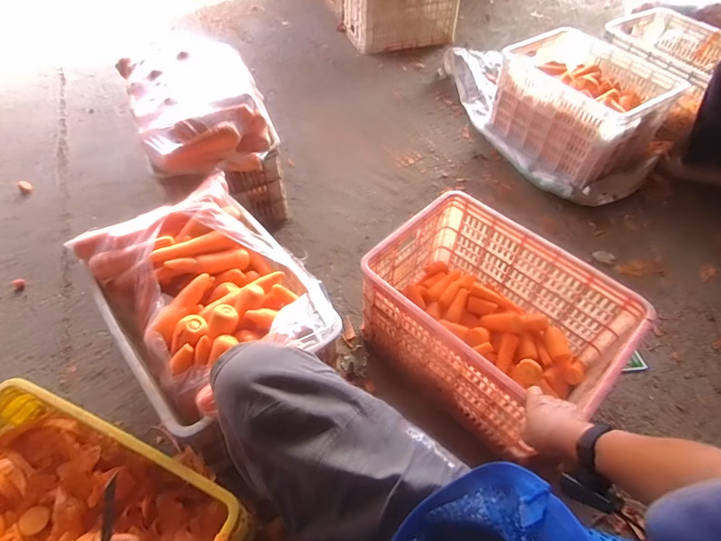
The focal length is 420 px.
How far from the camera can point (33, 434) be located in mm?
731

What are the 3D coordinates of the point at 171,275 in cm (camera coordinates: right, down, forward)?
(-37.2, 1.1, 80.9)

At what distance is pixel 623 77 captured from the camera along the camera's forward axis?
57.99 inches

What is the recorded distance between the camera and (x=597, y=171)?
1.393 m

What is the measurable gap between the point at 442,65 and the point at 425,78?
4.32 inches

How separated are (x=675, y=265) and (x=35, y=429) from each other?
158.6 cm

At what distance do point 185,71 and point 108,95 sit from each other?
0.940 m

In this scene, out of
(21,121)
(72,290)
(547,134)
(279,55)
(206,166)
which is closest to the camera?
(206,166)

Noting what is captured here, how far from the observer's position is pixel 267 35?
2.098 meters

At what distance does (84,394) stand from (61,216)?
67.2 centimetres

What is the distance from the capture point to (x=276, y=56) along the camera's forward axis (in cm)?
193.4

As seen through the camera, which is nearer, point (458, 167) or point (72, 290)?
point (72, 290)

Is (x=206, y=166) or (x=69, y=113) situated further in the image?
(x=69, y=113)

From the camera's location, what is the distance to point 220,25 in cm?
219.7

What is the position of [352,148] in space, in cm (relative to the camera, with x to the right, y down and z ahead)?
(-3.3, -46.3, 159.6)

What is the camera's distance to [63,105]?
1715mm

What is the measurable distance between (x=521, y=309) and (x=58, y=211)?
1.467 metres

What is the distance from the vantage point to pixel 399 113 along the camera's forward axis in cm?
169.5

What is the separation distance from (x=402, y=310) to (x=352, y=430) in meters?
0.416

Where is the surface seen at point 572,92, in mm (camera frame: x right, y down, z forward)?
(654, -548, 1317)

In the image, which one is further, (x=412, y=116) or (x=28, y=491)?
(x=412, y=116)

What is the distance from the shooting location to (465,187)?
1418 mm

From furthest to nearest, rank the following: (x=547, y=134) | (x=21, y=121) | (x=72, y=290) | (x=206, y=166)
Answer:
(x=21, y=121)
(x=547, y=134)
(x=72, y=290)
(x=206, y=166)
